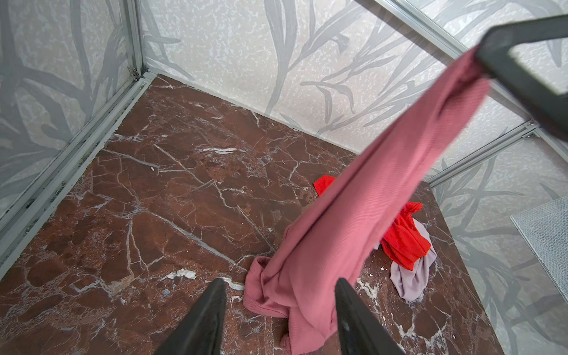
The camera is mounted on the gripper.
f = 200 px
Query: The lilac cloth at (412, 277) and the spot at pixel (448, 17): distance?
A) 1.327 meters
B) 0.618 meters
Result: B
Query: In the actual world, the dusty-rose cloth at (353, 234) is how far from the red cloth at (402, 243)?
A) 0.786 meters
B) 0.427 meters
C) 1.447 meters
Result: B
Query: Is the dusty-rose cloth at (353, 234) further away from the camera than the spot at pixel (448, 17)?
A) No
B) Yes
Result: A
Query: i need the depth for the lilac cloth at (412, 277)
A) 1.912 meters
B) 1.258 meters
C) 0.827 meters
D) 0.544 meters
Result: D
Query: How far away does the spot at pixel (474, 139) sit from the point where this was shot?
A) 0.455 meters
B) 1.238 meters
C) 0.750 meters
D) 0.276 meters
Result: C
